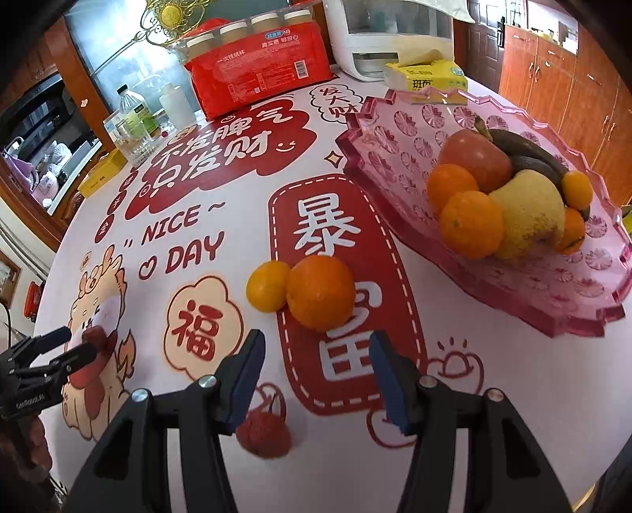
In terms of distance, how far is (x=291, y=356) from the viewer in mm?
151

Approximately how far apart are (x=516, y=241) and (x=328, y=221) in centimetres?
14.6

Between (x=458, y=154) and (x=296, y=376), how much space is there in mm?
202

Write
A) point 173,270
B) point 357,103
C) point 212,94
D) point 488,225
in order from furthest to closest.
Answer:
point 212,94, point 357,103, point 173,270, point 488,225

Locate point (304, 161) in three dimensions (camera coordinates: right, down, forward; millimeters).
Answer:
(-13, -123, 251)

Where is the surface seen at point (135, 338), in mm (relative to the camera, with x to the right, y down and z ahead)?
(-174, 64, 177)

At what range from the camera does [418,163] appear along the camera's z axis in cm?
19.1

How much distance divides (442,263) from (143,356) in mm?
237

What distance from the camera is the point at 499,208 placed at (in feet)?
0.369

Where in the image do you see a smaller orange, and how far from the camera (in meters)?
[269,286], 0.150 meters

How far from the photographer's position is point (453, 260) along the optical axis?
0.090 m

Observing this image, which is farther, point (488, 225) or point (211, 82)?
point (211, 82)

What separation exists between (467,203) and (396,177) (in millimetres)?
69

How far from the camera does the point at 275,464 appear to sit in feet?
0.377

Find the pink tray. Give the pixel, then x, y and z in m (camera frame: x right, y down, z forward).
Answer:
(514, 296), at (0.083, 0.010, 0.076)

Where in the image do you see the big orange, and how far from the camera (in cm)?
(321, 292), 12.8 cm

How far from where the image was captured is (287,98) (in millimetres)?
383

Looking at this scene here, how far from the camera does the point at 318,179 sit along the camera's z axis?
23.1 cm

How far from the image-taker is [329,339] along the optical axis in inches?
5.98

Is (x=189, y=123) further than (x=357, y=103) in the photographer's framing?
Yes
